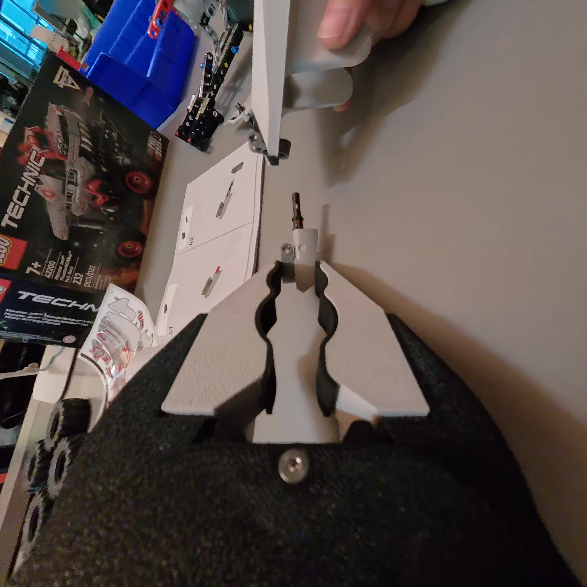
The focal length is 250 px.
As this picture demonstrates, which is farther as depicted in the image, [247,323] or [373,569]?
[247,323]

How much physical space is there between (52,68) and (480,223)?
451 millimetres

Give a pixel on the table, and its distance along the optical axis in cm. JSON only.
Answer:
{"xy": [451, 218], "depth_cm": 12.2}

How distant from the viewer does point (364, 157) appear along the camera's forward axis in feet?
0.533

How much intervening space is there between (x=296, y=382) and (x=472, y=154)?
151 millimetres

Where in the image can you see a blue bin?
(141, 64)

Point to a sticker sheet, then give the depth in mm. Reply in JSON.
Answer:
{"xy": [121, 329], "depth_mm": 302}

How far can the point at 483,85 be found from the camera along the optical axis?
0.129m

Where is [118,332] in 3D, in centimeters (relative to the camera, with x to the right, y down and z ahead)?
(-20.7, 4.6, 30.3)

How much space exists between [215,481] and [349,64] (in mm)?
178

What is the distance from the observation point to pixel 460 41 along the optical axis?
14.3 centimetres

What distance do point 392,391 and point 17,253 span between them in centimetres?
34.2

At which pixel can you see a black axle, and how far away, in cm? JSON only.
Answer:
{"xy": [296, 210], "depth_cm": 15.4}

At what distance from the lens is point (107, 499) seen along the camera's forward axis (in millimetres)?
48

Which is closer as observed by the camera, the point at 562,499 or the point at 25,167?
the point at 562,499

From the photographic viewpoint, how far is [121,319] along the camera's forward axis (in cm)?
30.1

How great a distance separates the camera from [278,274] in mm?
127

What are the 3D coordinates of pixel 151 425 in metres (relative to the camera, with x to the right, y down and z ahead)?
(-0.034, 0.031, 0.061)

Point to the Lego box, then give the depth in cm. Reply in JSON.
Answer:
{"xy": [69, 192], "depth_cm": 28.1}

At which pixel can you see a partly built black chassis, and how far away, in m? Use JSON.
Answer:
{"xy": [206, 97], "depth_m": 0.285}

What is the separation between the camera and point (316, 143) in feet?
0.635

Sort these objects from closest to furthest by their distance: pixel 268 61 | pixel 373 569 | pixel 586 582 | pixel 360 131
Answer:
pixel 373 569 → pixel 586 582 → pixel 268 61 → pixel 360 131

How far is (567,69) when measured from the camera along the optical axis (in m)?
0.109
